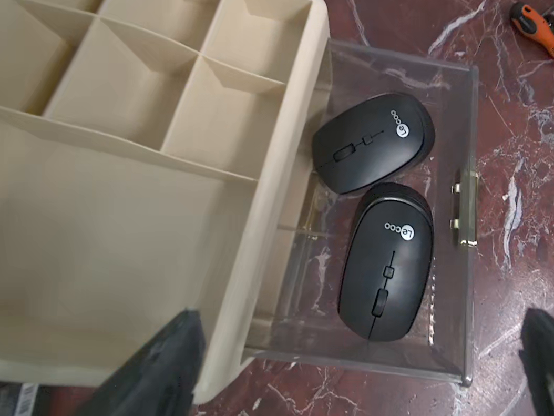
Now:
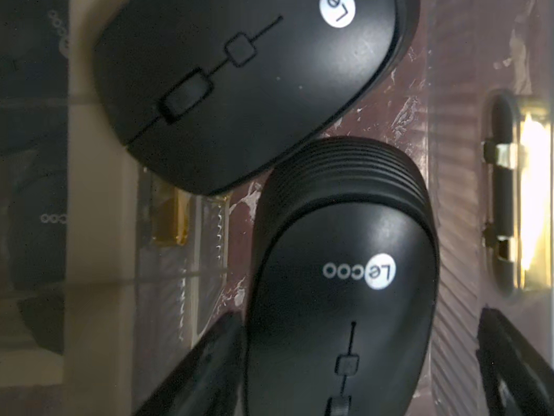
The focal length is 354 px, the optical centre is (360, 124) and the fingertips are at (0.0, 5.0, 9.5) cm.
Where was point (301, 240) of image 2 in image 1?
[376, 212]
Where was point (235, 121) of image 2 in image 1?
[360, 164]
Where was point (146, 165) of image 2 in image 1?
[322, 178]
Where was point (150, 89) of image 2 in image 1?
[331, 149]
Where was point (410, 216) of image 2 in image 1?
[423, 210]
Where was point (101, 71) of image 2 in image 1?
[314, 143]
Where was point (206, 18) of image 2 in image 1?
[356, 127]
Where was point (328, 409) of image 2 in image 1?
[376, 297]
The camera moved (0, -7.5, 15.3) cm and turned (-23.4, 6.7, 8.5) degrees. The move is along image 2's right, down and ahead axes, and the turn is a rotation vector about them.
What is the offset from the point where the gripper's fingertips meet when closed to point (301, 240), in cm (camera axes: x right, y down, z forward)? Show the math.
In image 1: (376, 212)
Lens distortion: small
With the camera's turn undone = (376, 212) rotated by (23.4, -6.7, -8.5) degrees = (336, 65)
Parallax in y = 65 - 240 = -175 px
Pixels from centre = 65 - 124 = -59 px
Depth = (focal length × move down - pixels from centre × move ahead) / parallax = (354 × (-7.5) - (-59) × 15.3) / (-175) = (-2655 - (-902.7)) / (-175) = -1752.3 / (-175) = 10.0 cm
Right of the camera ≈ -1.7 cm
Down from the camera ≈ 3.1 cm
Offset = (right, down, depth) - fingertips = (-1.7, 3.1, 10.0) - (0.0, 5.0, 9.5) = (-1.7, -1.9, 0.5) cm
Is that point where the fingertips would close? maybe
